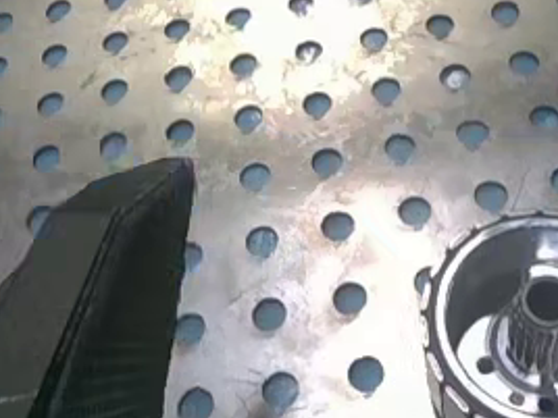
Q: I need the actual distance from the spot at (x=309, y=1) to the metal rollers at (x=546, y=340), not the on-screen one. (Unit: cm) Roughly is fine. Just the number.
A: 11
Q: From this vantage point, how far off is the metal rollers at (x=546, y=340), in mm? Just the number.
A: 119
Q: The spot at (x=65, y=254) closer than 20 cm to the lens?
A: yes
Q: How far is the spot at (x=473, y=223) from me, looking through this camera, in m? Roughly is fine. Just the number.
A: 0.16
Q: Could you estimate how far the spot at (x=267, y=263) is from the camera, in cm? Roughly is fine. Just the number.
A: 16
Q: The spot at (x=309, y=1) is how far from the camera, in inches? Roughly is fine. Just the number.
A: 8
